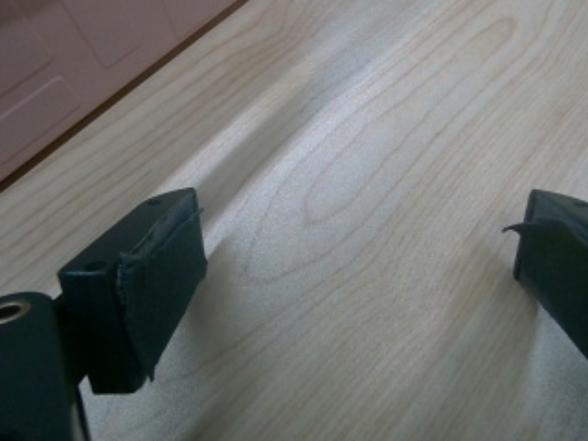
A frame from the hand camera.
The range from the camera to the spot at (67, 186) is 12 cm.
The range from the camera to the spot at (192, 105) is 13 cm.
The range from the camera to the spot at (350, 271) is 10 cm.
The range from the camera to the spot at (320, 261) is 11 cm.
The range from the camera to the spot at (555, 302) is 8 cm.
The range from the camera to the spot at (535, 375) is 9 cm.
